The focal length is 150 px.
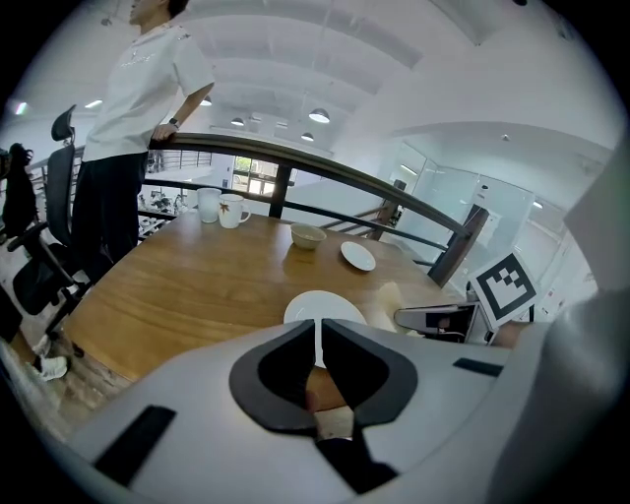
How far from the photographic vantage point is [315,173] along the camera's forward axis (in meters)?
0.588

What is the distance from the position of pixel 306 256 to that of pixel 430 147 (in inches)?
172.23

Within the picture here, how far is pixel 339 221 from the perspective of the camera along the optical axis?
90.40 inches

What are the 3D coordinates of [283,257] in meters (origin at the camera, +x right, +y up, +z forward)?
(-0.089, -0.016, 0.386)

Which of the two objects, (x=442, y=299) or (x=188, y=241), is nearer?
(x=188, y=241)

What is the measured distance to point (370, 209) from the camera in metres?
2.301

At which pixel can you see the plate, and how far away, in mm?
(324, 307), 276 mm

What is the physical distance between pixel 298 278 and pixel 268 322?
0.132 metres

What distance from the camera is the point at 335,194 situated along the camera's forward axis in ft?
6.774

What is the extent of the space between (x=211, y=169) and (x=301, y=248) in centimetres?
498.7

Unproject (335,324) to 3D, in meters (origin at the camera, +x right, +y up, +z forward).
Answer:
(0.012, -0.051, 0.097)

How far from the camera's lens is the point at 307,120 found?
3.503 metres

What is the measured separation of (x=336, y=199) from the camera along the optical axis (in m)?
2.100

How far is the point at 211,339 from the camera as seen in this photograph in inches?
6.48

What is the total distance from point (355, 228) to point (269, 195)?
204.5 cm

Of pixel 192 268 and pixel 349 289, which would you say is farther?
pixel 349 289

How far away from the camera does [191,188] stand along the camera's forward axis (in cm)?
50.2

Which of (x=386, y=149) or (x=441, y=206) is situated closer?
(x=386, y=149)
